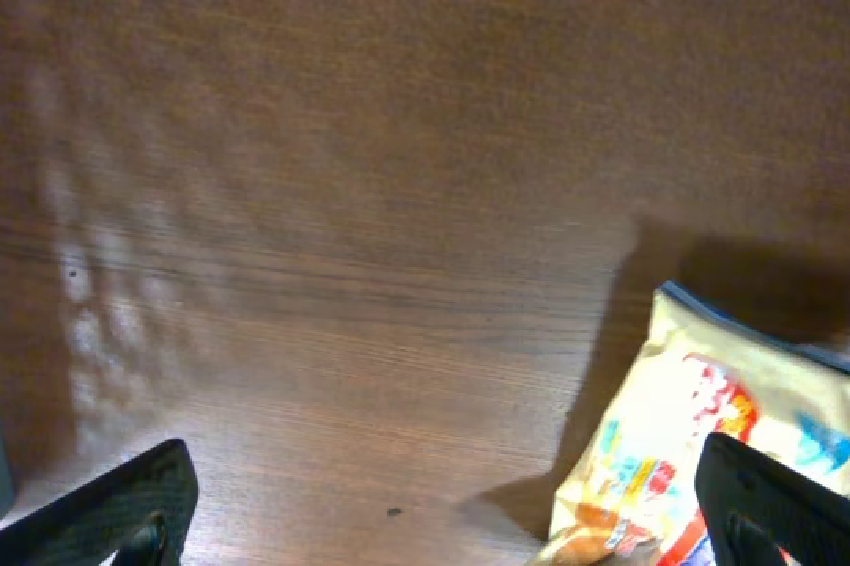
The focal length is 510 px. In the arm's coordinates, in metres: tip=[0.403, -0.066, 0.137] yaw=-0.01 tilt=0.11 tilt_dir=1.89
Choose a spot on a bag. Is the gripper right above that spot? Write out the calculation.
Bag: at (720, 379)
Where the gripper would land: (460, 249)
Gap right in the image ≈ 0.107 m
Gap up in the image ≈ -0.042 m
Image right, in the arm's axes = (cos(yaw), sin(yaw)) = (cos(-0.01), sin(-0.01)) = (1.000, -0.010)
Image up, in the arm's axes = (-sin(yaw), cos(yaw)) = (0.010, 1.000)
Move = gap right × image right + gap up × image up = 0.107 × (1.000, -0.010) + (-0.042) × (0.010, 1.000) = (0.107, -0.043) m
Goal = tip + move = (0.403, -0.066) + (0.107, -0.043) = (0.510, -0.109) m
Length of the move = √(0.107² + (-0.043)²) = 0.115 m
Lined up (within 0.02 m)? 0.115 ≥ 0.02, so no
